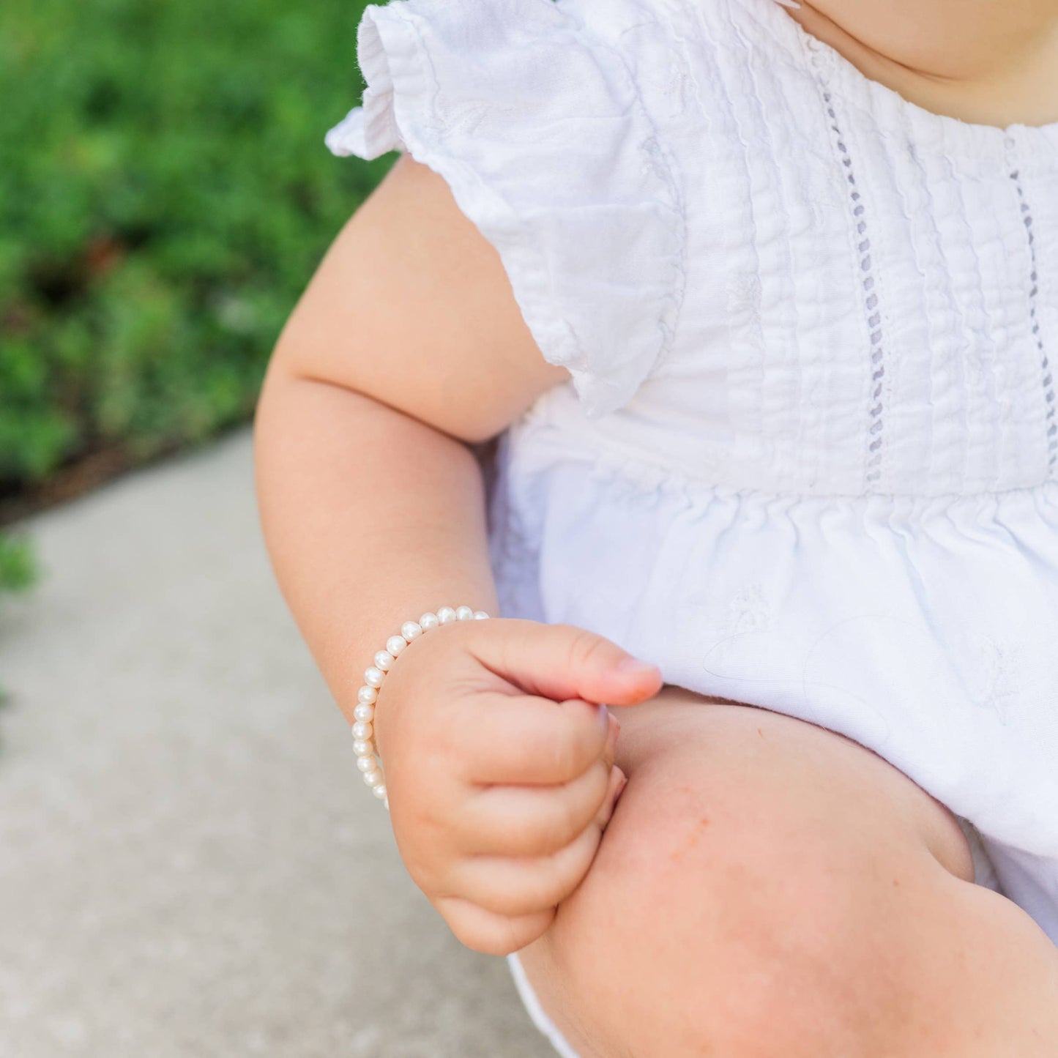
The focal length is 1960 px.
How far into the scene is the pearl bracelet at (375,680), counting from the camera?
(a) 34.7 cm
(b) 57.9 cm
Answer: (a)
